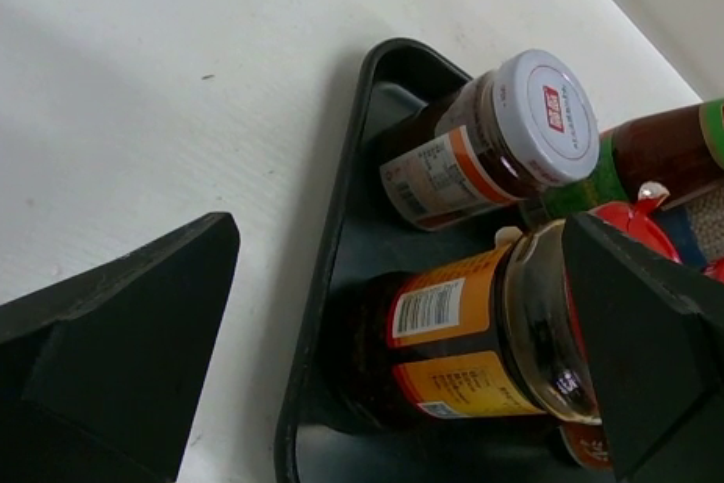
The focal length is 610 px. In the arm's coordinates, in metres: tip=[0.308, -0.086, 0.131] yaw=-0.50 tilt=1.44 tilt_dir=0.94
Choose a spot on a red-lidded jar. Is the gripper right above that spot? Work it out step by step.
Red-lidded jar: at (476, 346)
Where the gripper would land: (186, 316)
Error right in the picture ~ 0.062 m
Error up in the picture ~ -0.015 m
Picture right, in the arm's axes = (cos(yaw), sin(yaw)) = (cos(-0.50), sin(-0.50)) = (0.878, -0.479)
Picture up, in the arm's axes = (-sin(yaw), cos(yaw)) = (0.479, 0.878)
Move = error right * picture right + error up * picture up = 0.062 * (0.878, -0.479) + (-0.015) * (0.479, 0.878) = (0.047, -0.043) m
New position = tip + move = (0.308, -0.086) + (0.047, -0.043) = (0.355, -0.129) m
Length of the move = sqrt(0.047**2 + (-0.043)**2) = 0.064 m
Lined up (within 0.02 m)? 0.064 >= 0.02, so no
